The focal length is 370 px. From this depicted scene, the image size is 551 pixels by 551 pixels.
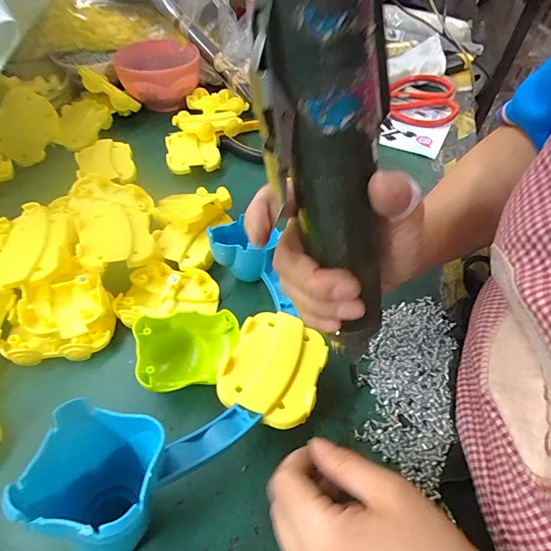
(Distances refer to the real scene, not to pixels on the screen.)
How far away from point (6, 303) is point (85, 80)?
302 mm

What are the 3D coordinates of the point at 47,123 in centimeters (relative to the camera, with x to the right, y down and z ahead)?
(-27.2, -18.2, 43.6)

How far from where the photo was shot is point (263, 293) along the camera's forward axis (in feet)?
1.12

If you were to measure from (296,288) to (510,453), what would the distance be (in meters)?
0.15

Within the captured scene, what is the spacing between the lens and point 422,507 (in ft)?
0.58

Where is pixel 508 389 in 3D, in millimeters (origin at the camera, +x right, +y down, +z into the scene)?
(131, 64, 209)

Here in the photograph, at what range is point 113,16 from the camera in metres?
0.50

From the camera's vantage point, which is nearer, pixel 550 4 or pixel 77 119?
pixel 77 119

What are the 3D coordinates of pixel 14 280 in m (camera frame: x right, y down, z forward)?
(-0.207, 0.004, 0.290)

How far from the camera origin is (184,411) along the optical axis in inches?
10.86

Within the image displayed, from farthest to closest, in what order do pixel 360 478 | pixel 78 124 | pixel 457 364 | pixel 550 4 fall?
pixel 550 4 > pixel 78 124 > pixel 457 364 > pixel 360 478

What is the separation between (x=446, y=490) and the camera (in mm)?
245

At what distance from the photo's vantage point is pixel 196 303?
0.33 metres

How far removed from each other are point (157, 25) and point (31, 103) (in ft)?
0.82

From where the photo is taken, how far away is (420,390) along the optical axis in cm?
28.6

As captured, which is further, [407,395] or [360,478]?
[407,395]

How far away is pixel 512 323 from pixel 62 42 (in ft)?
1.98

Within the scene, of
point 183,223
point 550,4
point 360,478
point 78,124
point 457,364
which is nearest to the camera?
point 360,478

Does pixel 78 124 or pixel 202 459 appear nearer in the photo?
pixel 202 459

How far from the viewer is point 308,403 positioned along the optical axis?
0.23 meters

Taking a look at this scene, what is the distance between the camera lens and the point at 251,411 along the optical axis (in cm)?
22.2

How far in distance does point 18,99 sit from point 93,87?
9.2cm

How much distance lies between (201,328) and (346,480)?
15.8cm
